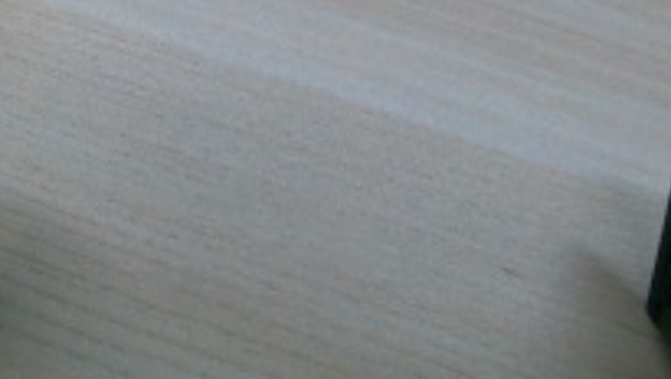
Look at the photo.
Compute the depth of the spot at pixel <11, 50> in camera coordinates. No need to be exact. Roughly 11 cm.
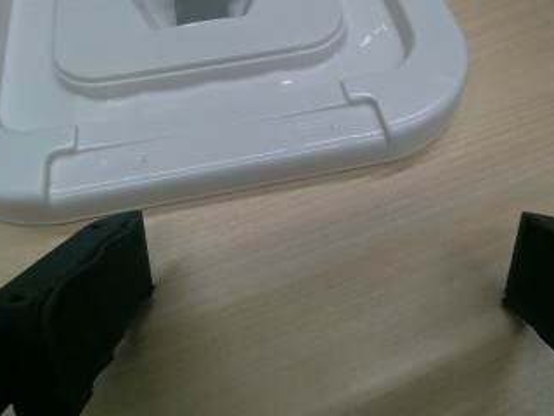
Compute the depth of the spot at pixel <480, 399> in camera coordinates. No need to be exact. Roughly 8 cm.
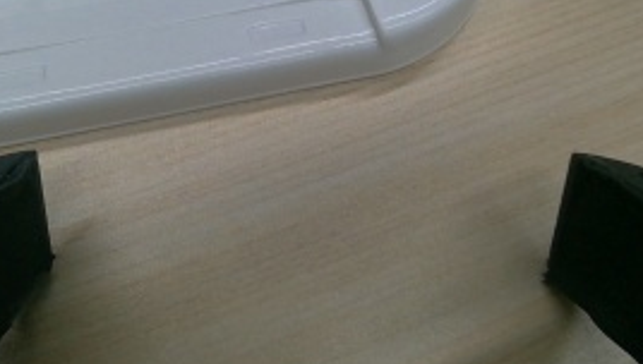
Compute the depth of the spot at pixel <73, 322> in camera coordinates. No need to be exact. Roughly 9 cm.
